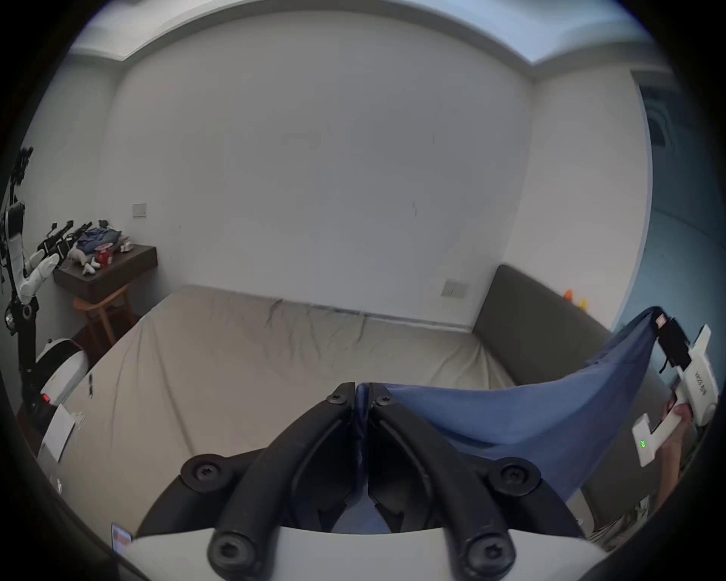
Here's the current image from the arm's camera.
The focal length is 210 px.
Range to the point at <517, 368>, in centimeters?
90.4 cm.
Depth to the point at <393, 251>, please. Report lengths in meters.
1.162 m.
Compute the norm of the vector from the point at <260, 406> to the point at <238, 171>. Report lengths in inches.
43.6 in.
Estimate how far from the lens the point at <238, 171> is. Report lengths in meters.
0.898 m.
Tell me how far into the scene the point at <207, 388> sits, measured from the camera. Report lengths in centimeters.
57.3 cm.
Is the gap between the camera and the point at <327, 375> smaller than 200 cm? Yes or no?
Yes.
